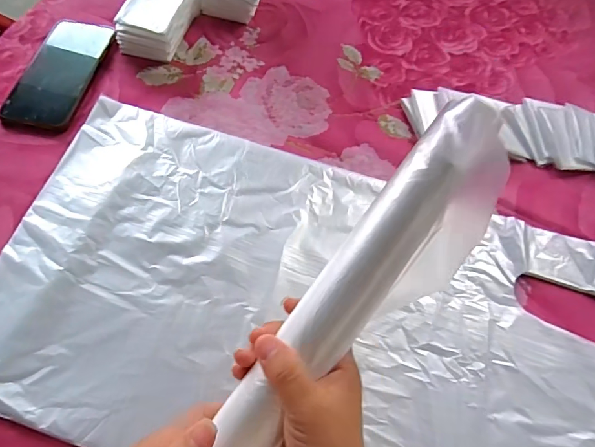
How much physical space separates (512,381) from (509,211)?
172 mm

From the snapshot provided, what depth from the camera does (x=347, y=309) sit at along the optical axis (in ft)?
0.864

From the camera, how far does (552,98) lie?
53.2 centimetres

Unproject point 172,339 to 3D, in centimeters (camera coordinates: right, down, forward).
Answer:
(-10.5, 9.7, 34.6)

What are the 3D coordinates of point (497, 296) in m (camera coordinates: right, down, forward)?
(0.184, 0.067, 0.403)

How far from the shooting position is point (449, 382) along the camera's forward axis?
1.187 ft

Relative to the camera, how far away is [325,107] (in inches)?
18.77

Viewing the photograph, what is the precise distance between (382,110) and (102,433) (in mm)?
421

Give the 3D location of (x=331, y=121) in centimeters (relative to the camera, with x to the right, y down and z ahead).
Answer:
(3.8, -11.6, 47.0)

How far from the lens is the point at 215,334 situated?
0.352 metres

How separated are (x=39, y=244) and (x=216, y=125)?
210 mm

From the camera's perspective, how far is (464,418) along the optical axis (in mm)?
352

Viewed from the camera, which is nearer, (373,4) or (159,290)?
(159,290)

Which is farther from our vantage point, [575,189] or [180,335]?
[575,189]

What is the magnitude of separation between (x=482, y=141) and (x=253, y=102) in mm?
273

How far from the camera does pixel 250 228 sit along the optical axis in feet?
1.302

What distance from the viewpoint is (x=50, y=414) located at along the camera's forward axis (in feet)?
1.017

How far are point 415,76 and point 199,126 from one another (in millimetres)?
275

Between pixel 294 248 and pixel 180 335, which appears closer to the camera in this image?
pixel 180 335

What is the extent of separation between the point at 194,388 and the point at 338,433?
0.465ft

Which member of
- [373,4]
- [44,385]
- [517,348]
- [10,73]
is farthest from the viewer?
[373,4]

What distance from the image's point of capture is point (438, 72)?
0.527 meters

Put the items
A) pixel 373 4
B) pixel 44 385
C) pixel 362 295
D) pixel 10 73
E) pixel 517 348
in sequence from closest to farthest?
pixel 362 295, pixel 44 385, pixel 517 348, pixel 10 73, pixel 373 4
